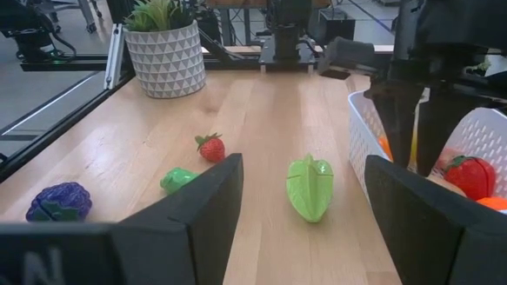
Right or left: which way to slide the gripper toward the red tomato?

right

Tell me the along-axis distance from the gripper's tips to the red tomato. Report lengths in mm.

155 millimeters

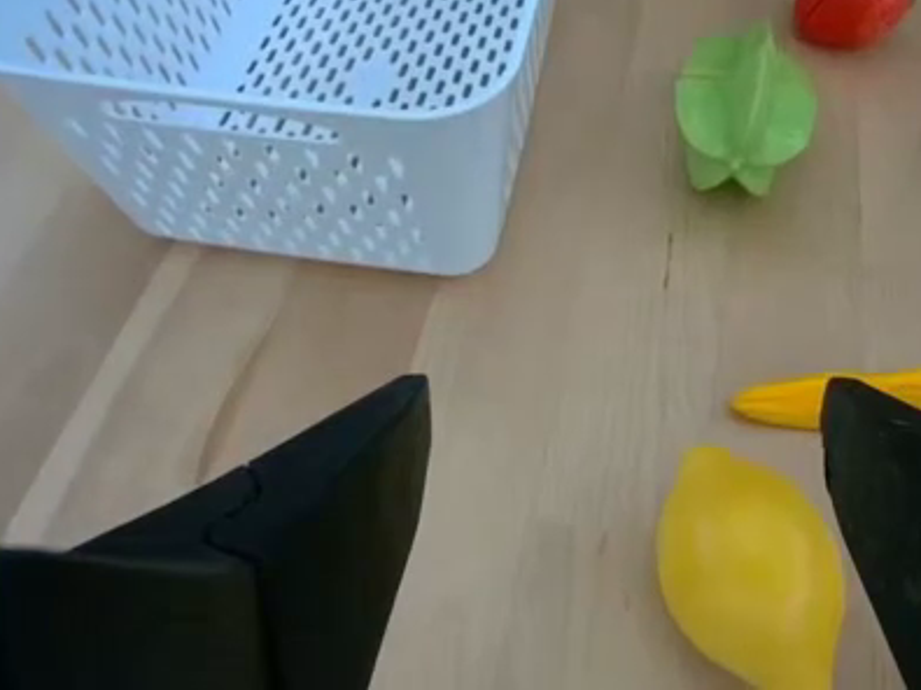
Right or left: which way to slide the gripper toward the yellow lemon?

right

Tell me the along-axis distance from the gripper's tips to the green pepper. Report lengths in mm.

155 millimeters

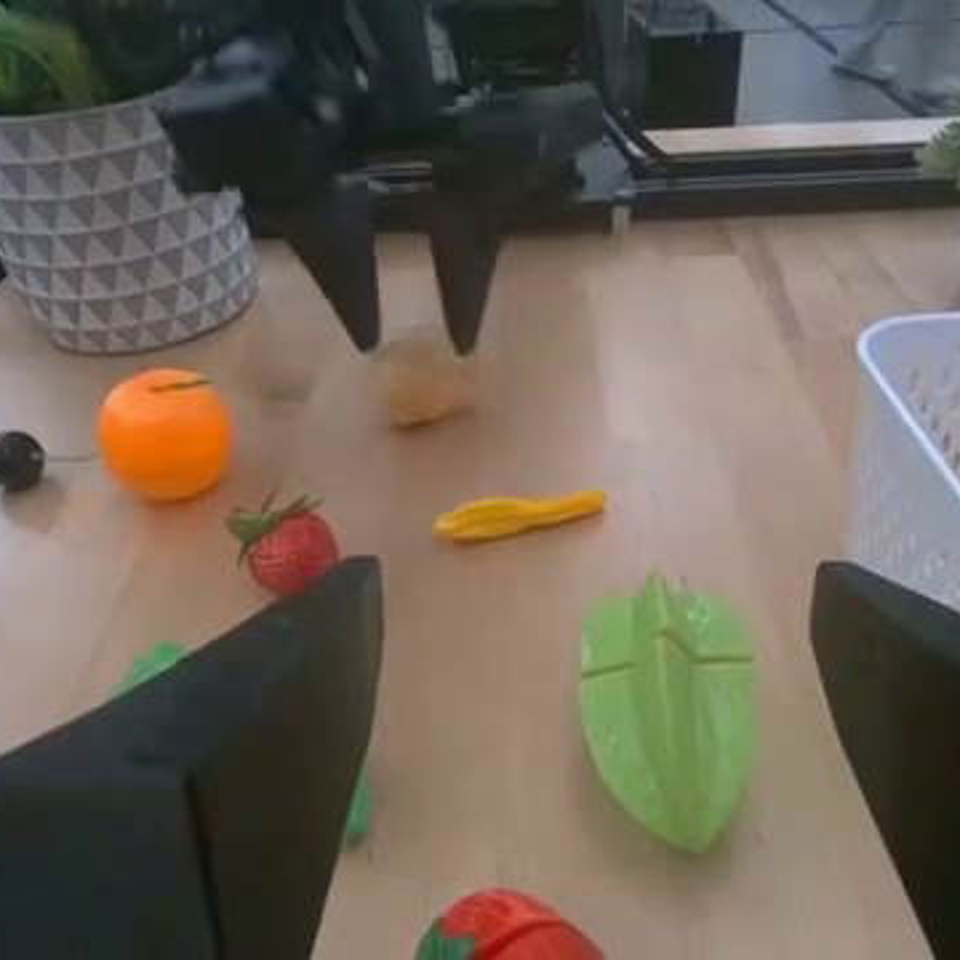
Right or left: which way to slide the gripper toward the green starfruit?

right

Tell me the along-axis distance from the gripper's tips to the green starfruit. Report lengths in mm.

98 millimeters

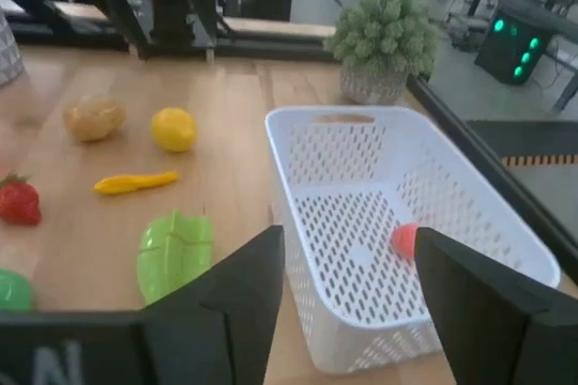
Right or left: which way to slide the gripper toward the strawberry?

left

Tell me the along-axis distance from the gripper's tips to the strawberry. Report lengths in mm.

139 millimeters

